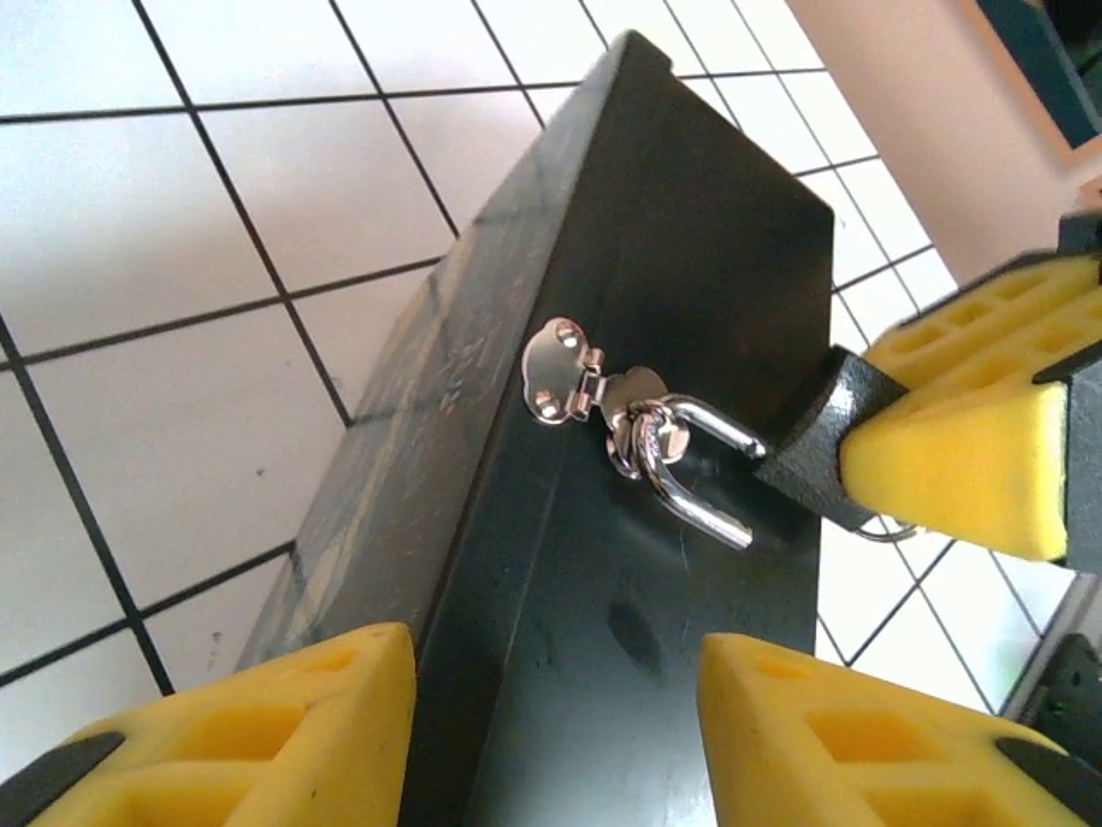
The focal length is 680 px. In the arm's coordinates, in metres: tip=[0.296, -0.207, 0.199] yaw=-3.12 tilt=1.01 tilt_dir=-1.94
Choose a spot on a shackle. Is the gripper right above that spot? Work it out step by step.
Shackle: pixel (701, 514)
Spot straight below the gripper: (514, 672)
Offset right in the picture ~ 0.034 m
Offset up in the picture ~ 0.027 m
Picture right, in the arm's axes = (cos(yaw), sin(yaw)) = (cos(-3.12), sin(-3.12)) = (-1.000, -0.022)
Picture up, in the arm's axes = (-sin(yaw), cos(yaw)) = (0.022, -1.000)
Move = offset right * picture right + offset up * picture up = 0.034 * (-1.000, -0.022) + 0.027 * (0.022, -1.000) = (-0.033, -0.028) m
New position = tip + move = (0.296, -0.207) + (-0.033, -0.028) = (0.263, -0.235) m
Length of the move = sqrt((-0.033)**2 + (-0.028)**2) = 0.043 m
Lined up (within 0.02 m)? 0.043 >= 0.02, so no
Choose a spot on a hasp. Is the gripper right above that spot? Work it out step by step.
Hasp: pixel (577, 371)
Spot straight below the gripper: (514, 672)
Offset right in the picture ~ 0.009 m
Offset up in the picture ~ 0.052 m
Picture right, in the arm's axes = (cos(yaw), sin(yaw)) = (cos(-3.12), sin(-3.12)) = (-1.000, -0.022)
Picture up, in the arm's axes = (-sin(yaw), cos(yaw)) = (0.022, -1.000)
Move = offset right * picture right + offset up * picture up = 0.009 * (-1.000, -0.022) + 0.052 * (0.022, -1.000) = (-0.008, -0.052) m
New position = tip + move = (0.296, -0.207) + (-0.008, -0.052) = (0.288, -0.259) m
Length of the move = sqrt((-0.008)**2 + (-0.052)**2) = 0.053 m
Lined up (within 0.02 m)? 0.053 >= 0.02, so no
